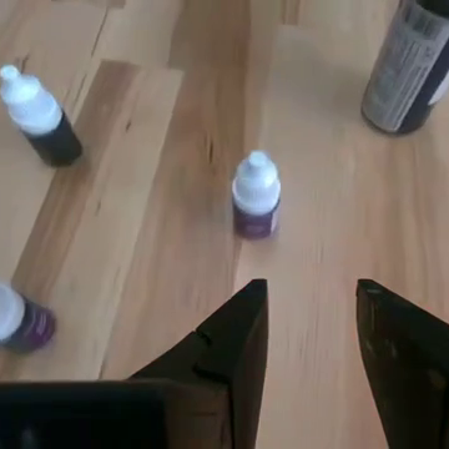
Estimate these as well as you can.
Q1. Mirror the photo across its vertical centre line. From the small white-capped bottle @ (255, 185), which way is the large dark bottle @ (438, 25) now, right or left?
A1. left

Q2. With the origin at the small white-capped bottle @ (255, 185) and x increasing to the right in the image, is the large dark bottle @ (438, 25)'s x coordinate positive or negative?
A2. positive

